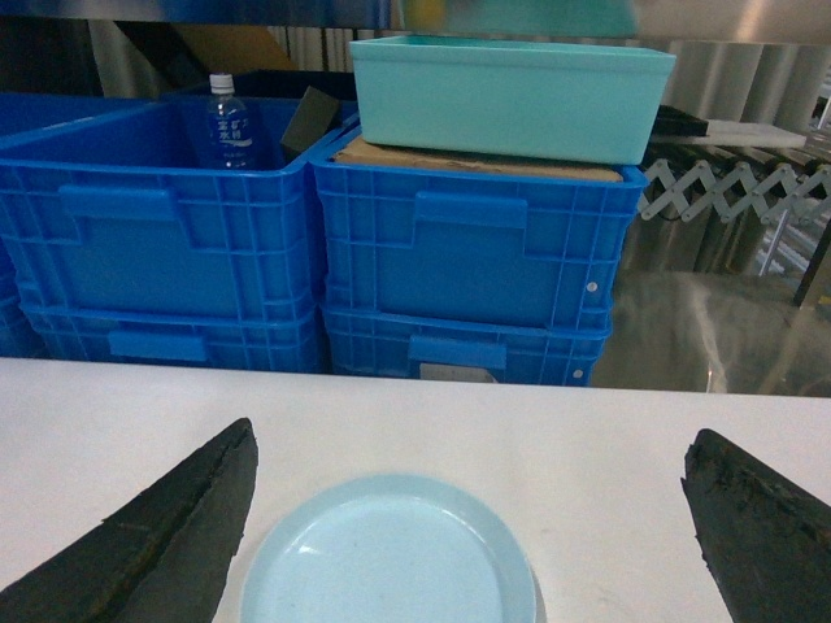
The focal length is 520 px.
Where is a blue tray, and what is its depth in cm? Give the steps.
Position in the image: (390, 560)
Opposite edges: (260, 548), (520, 548)
Span in the image = 520 - 260 = 260 px
Physical span: about 17.9 cm
Depth = focal length * physical span / span in the image = 520 * 17.9 / 260 = 35.8 cm
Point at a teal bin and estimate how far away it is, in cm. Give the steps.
Position in the image: (508, 92)
Opposite edges: (356, 90), (657, 108)
Span in the image = sqrt((657 - 356)^2 + (108 - 90)^2) = 302 px
Physical span: about 29.9 cm
Depth = focal length * physical span / span in the image = 520 * 29.9 / 302 = 51.5 cm
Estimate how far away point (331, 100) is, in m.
0.638
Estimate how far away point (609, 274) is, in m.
0.517
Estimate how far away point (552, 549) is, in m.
0.374
